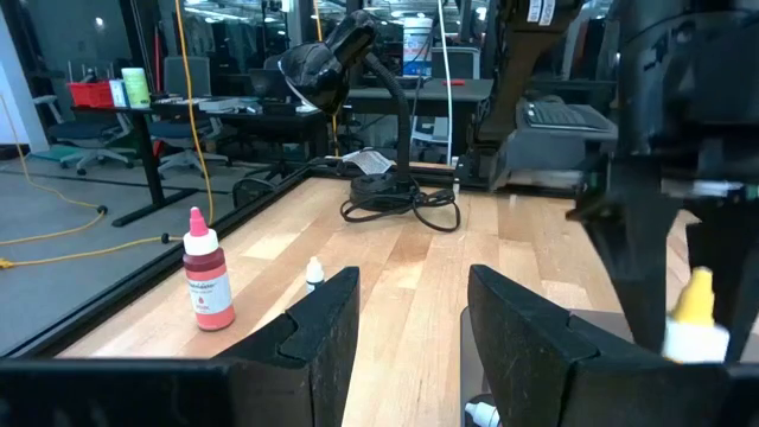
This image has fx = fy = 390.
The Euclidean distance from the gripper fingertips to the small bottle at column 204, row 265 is 28.6cm.
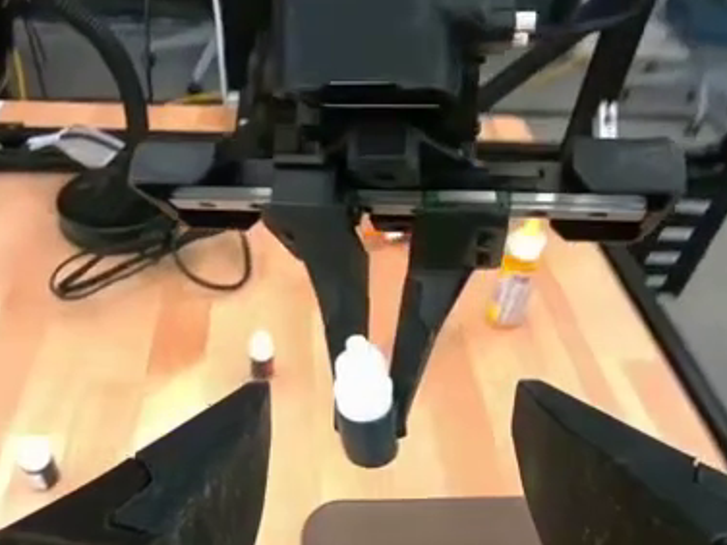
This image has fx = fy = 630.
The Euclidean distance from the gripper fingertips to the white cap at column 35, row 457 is 39.2cm.
